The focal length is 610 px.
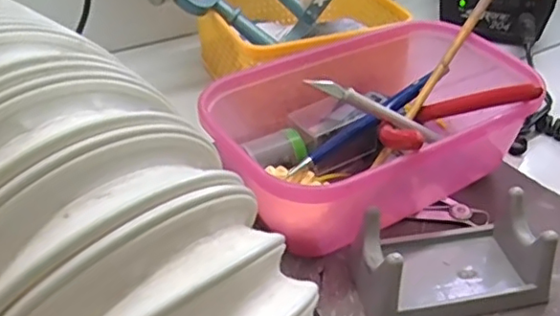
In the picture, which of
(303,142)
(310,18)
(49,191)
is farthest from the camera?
(310,18)

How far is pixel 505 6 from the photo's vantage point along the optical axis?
1.788 feet

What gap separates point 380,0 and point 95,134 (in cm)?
40.1

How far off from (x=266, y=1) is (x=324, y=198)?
274 mm

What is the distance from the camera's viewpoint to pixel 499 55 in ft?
1.262

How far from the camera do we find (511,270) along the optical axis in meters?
0.315

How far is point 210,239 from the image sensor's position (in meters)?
0.101

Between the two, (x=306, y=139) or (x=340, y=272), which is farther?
(x=306, y=139)

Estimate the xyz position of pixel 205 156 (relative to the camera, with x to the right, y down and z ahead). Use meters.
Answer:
(-0.014, 0.000, 0.119)

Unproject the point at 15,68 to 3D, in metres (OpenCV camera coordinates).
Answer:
(-0.044, -0.015, 0.108)

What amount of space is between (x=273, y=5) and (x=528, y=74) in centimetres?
22.7

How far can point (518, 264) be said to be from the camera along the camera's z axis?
311 mm

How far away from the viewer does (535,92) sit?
32.7 cm

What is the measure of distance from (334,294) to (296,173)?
2.94 inches

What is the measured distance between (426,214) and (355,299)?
0.263 feet

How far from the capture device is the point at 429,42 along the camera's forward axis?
432 millimetres

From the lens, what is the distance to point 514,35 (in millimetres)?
547

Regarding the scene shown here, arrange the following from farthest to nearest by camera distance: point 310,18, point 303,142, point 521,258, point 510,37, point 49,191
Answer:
point 510,37 > point 310,18 > point 303,142 > point 521,258 > point 49,191

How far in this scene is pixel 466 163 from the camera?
0.374m

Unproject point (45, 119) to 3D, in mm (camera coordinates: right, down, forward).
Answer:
(-38, -6, 105)

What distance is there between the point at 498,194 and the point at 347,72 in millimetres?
129

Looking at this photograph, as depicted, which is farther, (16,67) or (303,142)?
(303,142)

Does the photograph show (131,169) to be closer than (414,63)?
Yes
